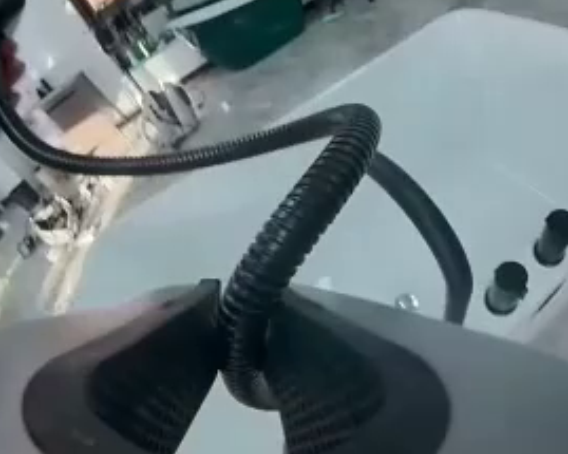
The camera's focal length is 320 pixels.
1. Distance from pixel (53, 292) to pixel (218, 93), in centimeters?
207.0 cm
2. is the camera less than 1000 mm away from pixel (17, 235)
no
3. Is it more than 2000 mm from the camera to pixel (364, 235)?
no
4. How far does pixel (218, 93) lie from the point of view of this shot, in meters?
2.625 m
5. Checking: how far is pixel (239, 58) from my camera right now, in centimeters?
261.7 cm
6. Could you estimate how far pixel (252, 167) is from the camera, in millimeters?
948 mm
